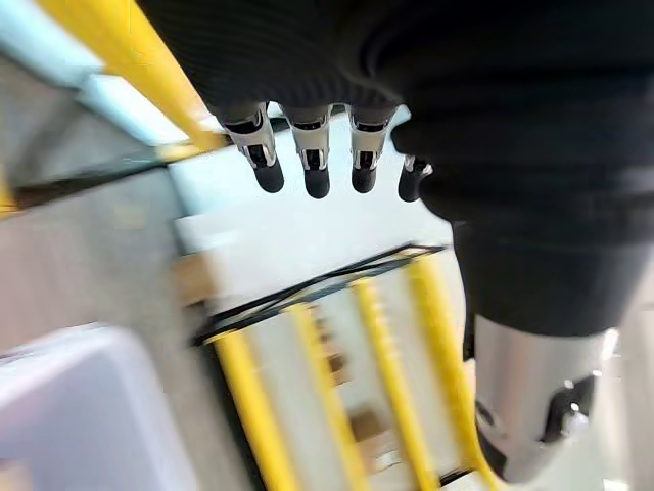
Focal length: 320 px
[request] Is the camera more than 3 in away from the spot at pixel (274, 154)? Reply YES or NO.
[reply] YES
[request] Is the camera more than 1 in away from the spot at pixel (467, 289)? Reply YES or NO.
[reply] YES
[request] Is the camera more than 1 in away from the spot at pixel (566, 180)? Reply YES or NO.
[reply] YES
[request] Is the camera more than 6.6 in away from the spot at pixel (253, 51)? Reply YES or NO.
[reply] NO
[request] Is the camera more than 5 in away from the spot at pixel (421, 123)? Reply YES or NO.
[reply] NO
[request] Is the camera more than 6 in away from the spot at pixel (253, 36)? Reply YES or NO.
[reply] NO
